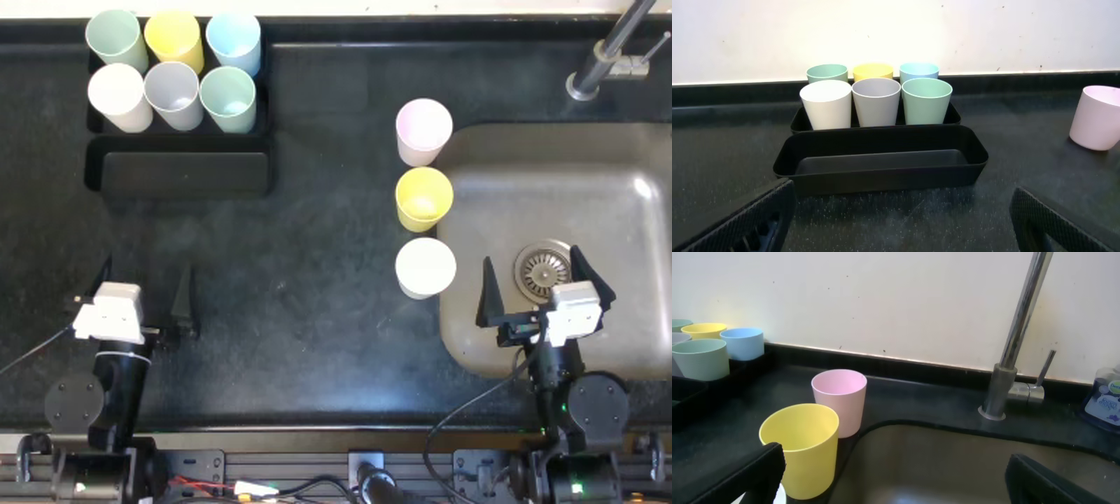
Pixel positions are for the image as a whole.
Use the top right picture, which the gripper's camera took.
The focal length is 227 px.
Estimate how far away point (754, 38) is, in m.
0.478
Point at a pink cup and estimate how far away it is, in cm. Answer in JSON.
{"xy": [1096, 117], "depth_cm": 34.4}
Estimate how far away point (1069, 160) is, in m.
0.349
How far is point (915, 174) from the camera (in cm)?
28.2
